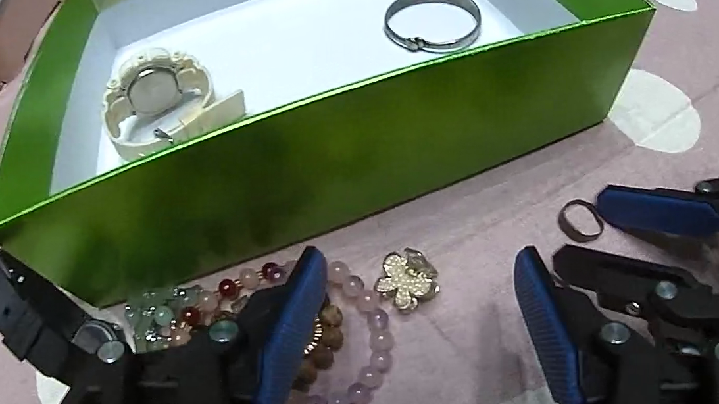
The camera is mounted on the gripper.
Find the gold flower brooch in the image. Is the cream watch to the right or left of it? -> left
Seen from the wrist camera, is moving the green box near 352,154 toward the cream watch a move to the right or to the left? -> left
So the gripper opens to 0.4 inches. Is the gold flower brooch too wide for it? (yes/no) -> yes
